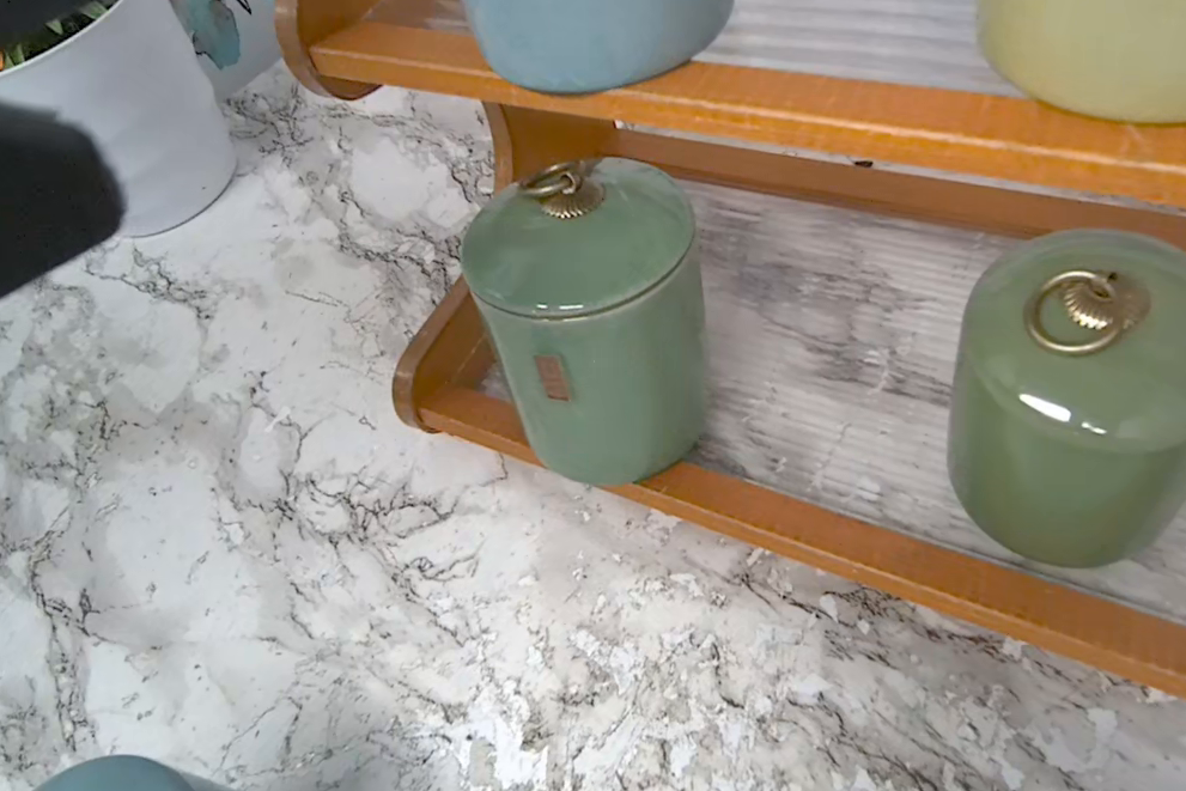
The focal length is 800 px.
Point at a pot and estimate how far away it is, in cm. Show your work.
Location: (119, 79)
Endpoints: (53, 47), (152, 233)
Span in the image = √((152 − 53)² + (233 − 47)²) = 211 px
True span ≈ 10.9 cm
Depth = focal length × true span / span in the image = 800 × 10.9 / 211 = 41.3 cm
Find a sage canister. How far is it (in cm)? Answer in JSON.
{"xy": [1108, 338], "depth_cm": 20.9}
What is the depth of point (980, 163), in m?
0.181
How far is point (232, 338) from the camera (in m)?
0.429
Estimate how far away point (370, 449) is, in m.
0.368
